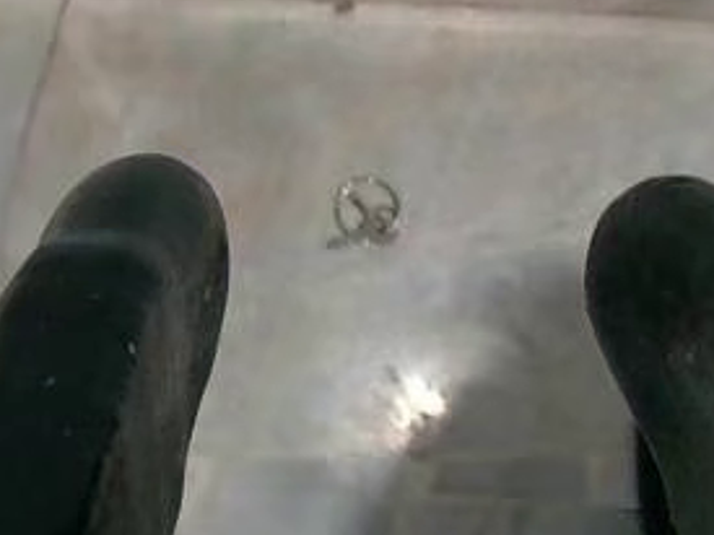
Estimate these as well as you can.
quick q: the spot at pixel <234, 55> under 30 cm from the cam? Return a boolean. False
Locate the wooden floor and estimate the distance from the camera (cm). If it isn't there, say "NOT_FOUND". NOT_FOUND
What's the depth of the spot at pixel <440, 294> in this frame? 67.2 cm
Less than 100 cm between the lens and the marble floor seen at <536, 154>? Return a boolean. If it isn't there, say "NOT_FOUND". True
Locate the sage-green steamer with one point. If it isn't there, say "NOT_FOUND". NOT_FOUND
